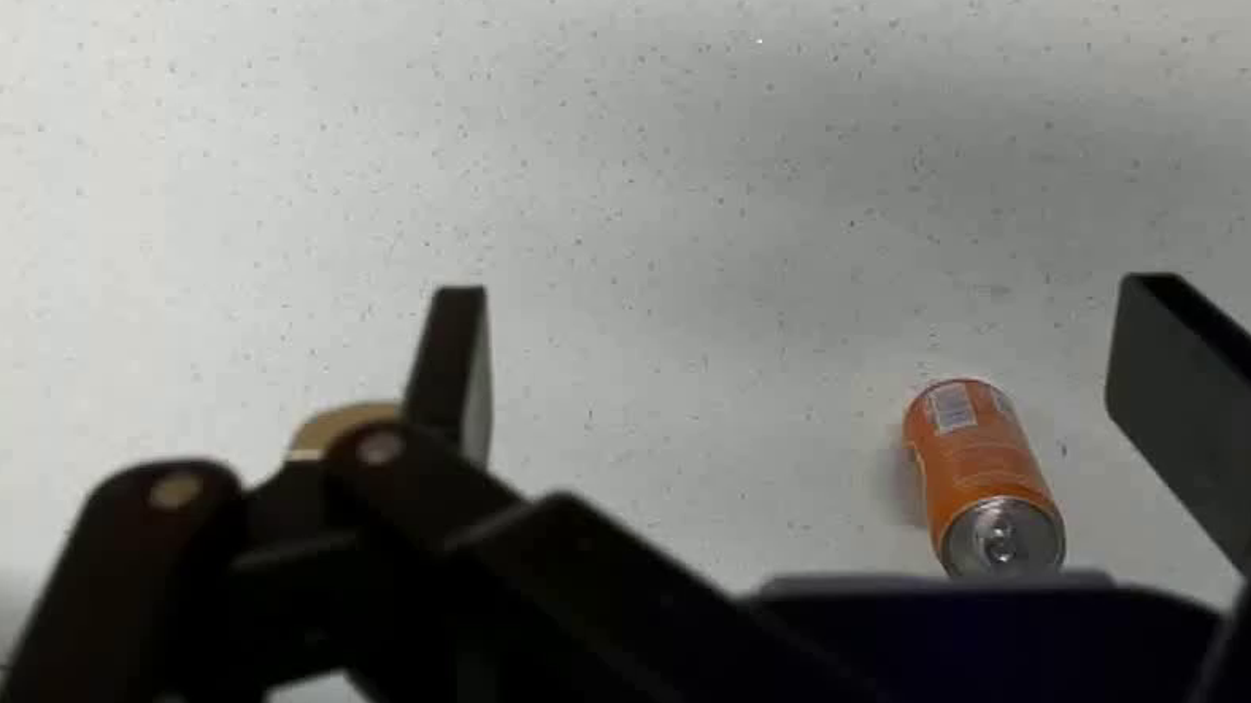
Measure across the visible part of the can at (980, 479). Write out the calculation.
Real size ≈ 5.2 cm
Edge pixels: (924, 495), (1036, 464)
Size in the image = √((1036 − 924)² + (495 − 464)²) = 116 px
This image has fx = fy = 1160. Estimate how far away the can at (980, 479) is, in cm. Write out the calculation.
Depth = focal length × real size ÷ size in the image = 1160 × 5.2 ÷ 116 = 52.0 cm
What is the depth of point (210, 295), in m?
0.629
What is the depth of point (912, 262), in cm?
57.7
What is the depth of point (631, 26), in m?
0.550
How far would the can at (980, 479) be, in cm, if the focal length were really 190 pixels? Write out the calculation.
Depth = focal length × real size ÷ size in the image = 190 × 5.2 ÷ 116 = 8.5 cm
